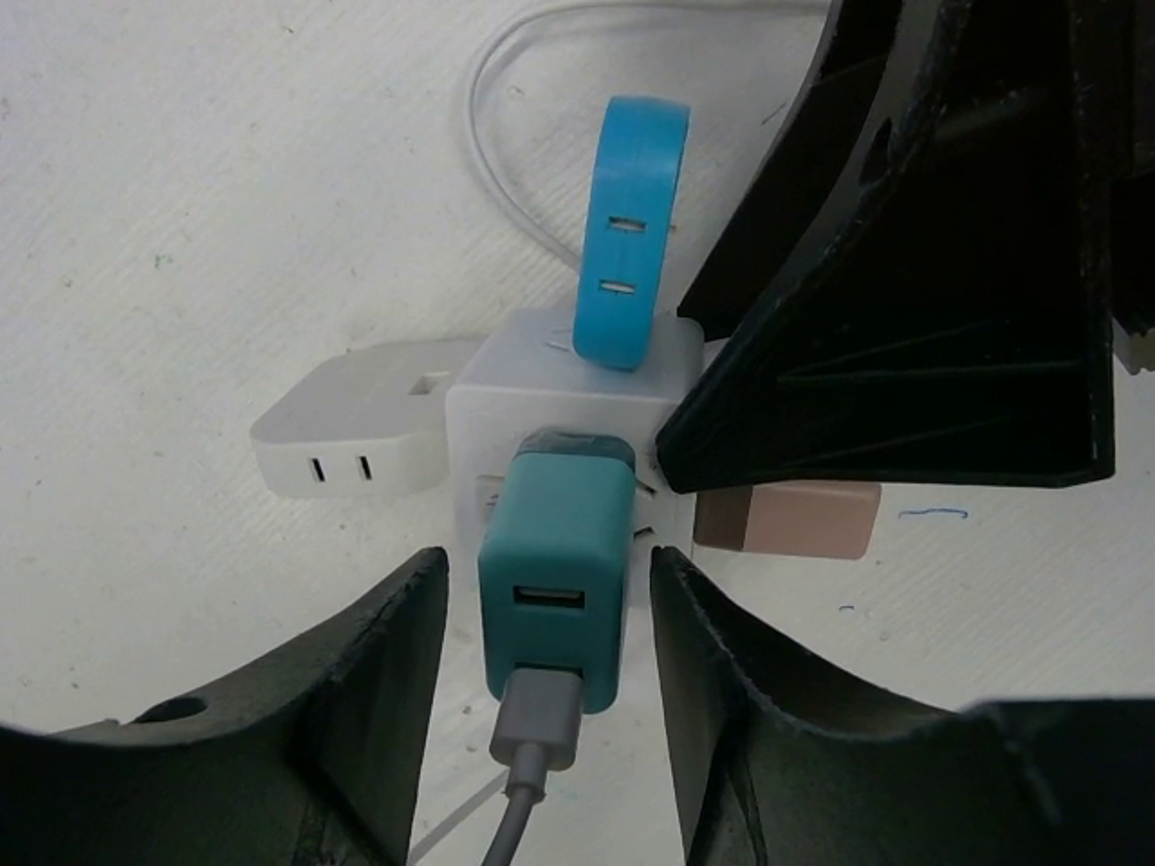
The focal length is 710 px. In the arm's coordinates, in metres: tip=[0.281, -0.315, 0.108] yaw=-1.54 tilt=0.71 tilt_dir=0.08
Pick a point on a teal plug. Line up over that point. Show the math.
Teal plug: at (556, 578)
Spot straight below the gripper: (550, 554)
Offset right in the picture ≈ 0.003 m
Offset up in the picture ≈ 0.003 m
Picture right, in the arm's axes = (cos(yaw), sin(yaw)) = (cos(-1.54), sin(-1.54)) = (0.031, -1.000)
Picture up, in the arm's axes = (-sin(yaw), cos(yaw)) = (1.000, 0.031)
Move = offset right × picture right + offset up × picture up = 0.003 × (0.031, -1.000) + 0.003 × (1.000, 0.031) = (0.003, -0.003) m
New position = tip + move = (0.281, -0.315) + (0.003, -0.003) = (0.284, -0.318) m
Distance to move = √(0.003² + (-0.003)²) = 0.004 m
Lined up before the move (within 0.02 m)? 0.004 < 0.02, so yes
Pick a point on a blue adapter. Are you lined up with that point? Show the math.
Blue adapter: at (628, 224)
Spot straight below the gripper: (550, 554)
Offset right in the picture ≈ 0.016 m
Offset up in the picture ≈ 0.068 m
Picture right, in the arm's axes = (cos(yaw), sin(yaw)) = (cos(-1.54), sin(-1.54)) = (0.031, -1.000)
Picture up, in the arm's axes = (-sin(yaw), cos(yaw)) = (1.000, 0.031)
Move = offset right × picture right + offset up × picture up = 0.016 × (0.031, -1.000) + 0.068 × (1.000, 0.031) = (0.068, -0.014) m
New position = tip + move = (0.281, -0.315) + (0.068, -0.014) = (0.349, -0.329) m
Distance to move = √(0.068² + (-0.014)²) = 0.069 m
Lined up (within 0.02 m)? 0.069 ≥ 0.02, so no
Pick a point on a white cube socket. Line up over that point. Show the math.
White cube socket: at (542, 388)
Spot straight below the gripper: (550, 554)
Offset right in the picture ≈ -0.003 m
Offset up in the picture ≈ 0.034 m
Picture right, in the arm's axes = (cos(yaw), sin(yaw)) = (cos(-1.54), sin(-1.54)) = (0.031, -1.000)
Picture up, in the arm's axes = (-sin(yaw), cos(yaw)) = (1.000, 0.031)
Move = offset right × picture right + offset up × picture up = -0.003 × (0.031, -1.000) + 0.034 × (1.000, 0.031) = (0.034, 0.004) m
New position = tip + move = (0.281, -0.315) + (0.034, 0.004) = (0.315, -0.311) m
Distance to move = √(0.034² + 0.004²) = 0.034 m
Lined up before the move (within 0.02 m)? 0.034 ≥ 0.02, so no
